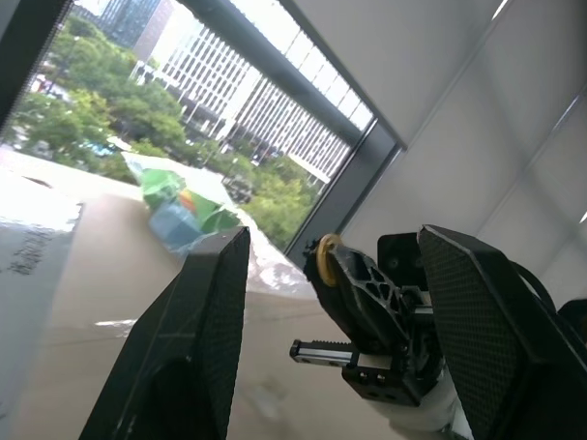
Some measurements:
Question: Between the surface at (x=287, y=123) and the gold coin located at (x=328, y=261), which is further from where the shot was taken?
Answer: the surface at (x=287, y=123)

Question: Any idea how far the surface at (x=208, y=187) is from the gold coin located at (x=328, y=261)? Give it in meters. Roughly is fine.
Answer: 0.51 meters

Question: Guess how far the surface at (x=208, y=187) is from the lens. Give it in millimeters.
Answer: 639 millimeters

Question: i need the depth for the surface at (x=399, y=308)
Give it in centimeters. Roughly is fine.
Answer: 19 centimeters

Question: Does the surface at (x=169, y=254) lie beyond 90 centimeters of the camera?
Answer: no

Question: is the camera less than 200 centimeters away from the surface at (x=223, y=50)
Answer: yes

